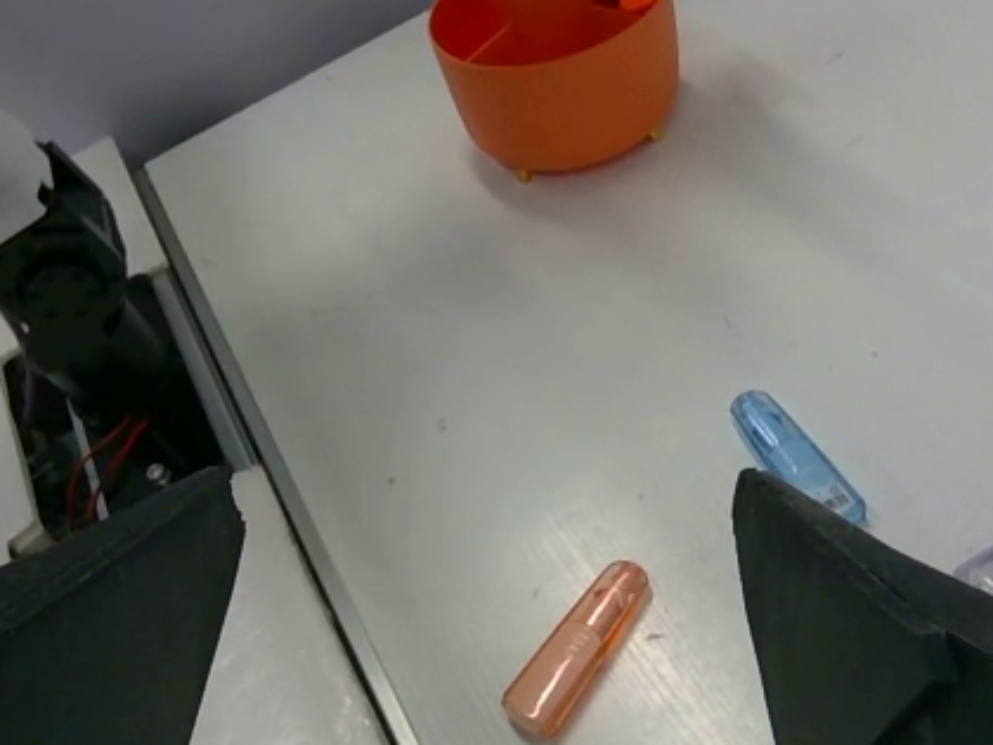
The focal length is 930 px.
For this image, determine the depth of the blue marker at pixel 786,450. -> 42.0 cm
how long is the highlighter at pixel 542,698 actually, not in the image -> 8.5 cm
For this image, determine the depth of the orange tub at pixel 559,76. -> 51.7 cm
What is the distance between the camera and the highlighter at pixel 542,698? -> 37.8 cm
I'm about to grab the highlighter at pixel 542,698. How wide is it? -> 2.4 cm
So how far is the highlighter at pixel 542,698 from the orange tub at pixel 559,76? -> 32.9 cm
